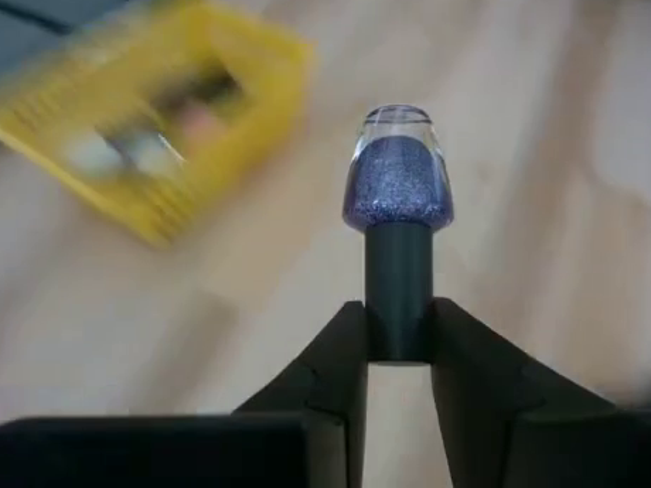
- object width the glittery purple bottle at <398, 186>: 24 millimeters
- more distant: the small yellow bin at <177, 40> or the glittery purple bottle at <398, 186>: The small yellow bin
